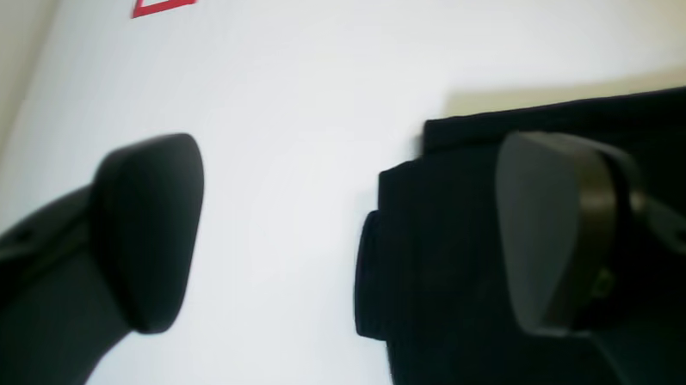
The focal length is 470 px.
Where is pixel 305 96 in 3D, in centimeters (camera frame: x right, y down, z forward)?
(-2.3, -5.8, 28.6)

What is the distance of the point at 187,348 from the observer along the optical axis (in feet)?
0.92

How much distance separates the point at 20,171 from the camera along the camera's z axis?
462 mm

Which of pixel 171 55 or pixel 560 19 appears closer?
pixel 560 19

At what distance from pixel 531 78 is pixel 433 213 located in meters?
0.08

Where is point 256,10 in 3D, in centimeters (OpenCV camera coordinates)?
(-6.2, -13.1, 33.9)

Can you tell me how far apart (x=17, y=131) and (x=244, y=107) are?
0.32 m

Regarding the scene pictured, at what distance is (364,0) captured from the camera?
11.14 inches

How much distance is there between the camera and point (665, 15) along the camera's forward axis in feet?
0.61

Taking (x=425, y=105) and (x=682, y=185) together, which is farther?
(x=425, y=105)

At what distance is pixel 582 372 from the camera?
162mm

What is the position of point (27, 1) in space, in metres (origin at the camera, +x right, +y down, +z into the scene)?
(-0.327, -0.199, 0.497)

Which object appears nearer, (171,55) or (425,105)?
(425,105)

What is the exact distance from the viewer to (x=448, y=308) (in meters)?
0.20

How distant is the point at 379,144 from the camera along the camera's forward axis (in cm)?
24.5

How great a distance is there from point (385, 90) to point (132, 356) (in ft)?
0.75

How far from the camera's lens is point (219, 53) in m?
0.35

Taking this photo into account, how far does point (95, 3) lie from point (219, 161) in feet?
0.94

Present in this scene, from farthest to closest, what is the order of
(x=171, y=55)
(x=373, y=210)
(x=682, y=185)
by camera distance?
(x=171, y=55)
(x=373, y=210)
(x=682, y=185)

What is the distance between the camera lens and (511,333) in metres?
0.18

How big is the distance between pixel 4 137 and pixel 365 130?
430 millimetres

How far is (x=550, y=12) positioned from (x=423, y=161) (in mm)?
91

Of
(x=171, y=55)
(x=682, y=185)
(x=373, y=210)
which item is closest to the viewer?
(x=682, y=185)
